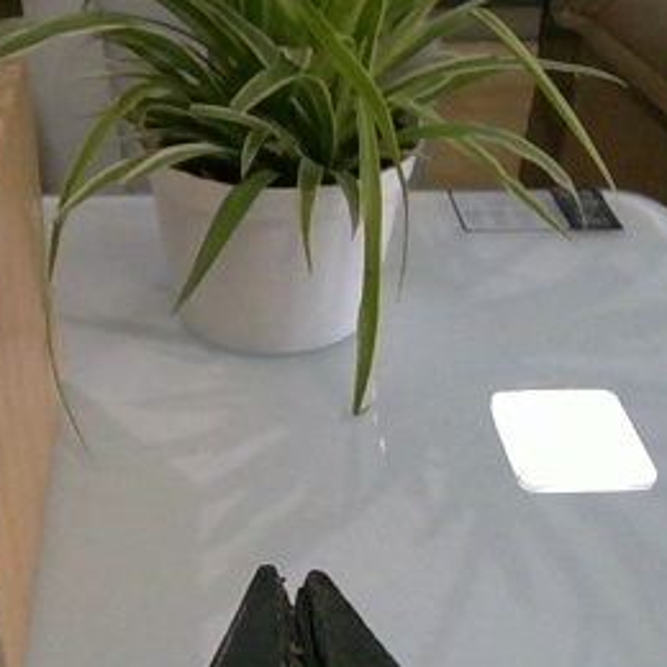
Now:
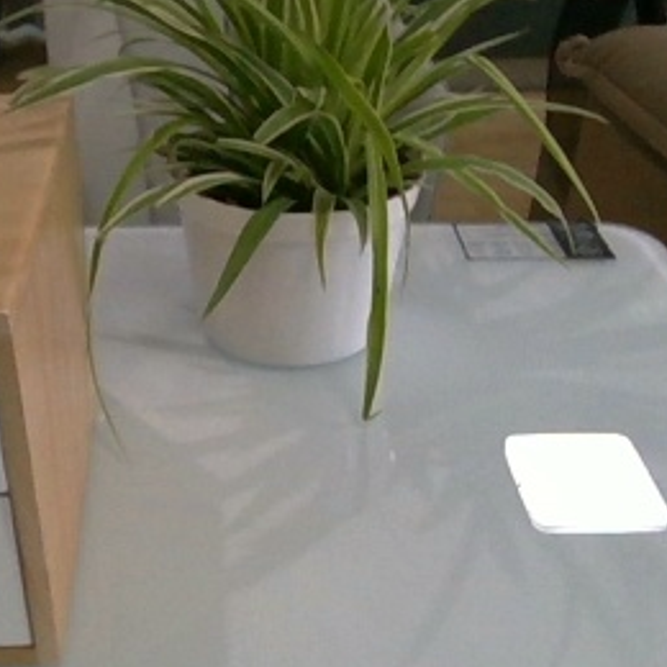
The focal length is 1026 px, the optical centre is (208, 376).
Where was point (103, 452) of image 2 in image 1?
[68, 454]
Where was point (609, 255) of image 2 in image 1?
[616, 225]
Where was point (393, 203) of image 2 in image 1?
[388, 176]
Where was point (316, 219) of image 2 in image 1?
[302, 194]
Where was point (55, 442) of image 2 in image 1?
[4, 460]
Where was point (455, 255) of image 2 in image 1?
[451, 226]
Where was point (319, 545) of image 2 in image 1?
[305, 560]
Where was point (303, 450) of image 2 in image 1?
[288, 449]
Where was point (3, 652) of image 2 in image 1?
out of view
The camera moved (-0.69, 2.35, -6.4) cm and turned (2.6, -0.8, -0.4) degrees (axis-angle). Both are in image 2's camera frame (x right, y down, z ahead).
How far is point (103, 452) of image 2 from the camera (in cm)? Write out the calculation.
Match in image 1: (68, 454)
Lens distortion: small
Without the rotation = (68, 454) rotated by (-2.6, 0.8, 0.4) degrees = (81, 500)
Parallax in y = 500 − 452 = 48 px
Pixels from centre = 500 − 376 = 124 px
Depth = (focal length × move down − pixels from centre × move ahead) ÷ parallax = (1026 × 2.35 − 124 × (-6.4)) ÷ 48 = (2411.1 − (-793.6)) ÷ 48 = 3204.7 ÷ 48 = 66.8 cm
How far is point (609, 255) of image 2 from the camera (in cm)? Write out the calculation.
Match in image 1: (616, 225)
Lens distortion: small
Without the rotation = (616, 225) rotated by (-2.6, 0.8, 0.4) degrees = (631, 274)
Parallax in x = 631 − 609 = 22 px
Pixels from centre = 631 − 208 = 423 px
Depth = (focal length × move right − pixels from centre × move ahead) ÷ parallax = (1026 × (-0.69) − 423 × (-6.4)) ÷ 22 = (-707.94 − (-2707.2)) ÷ 22 = 1999.26 ÷ 22 = 90.9 cm
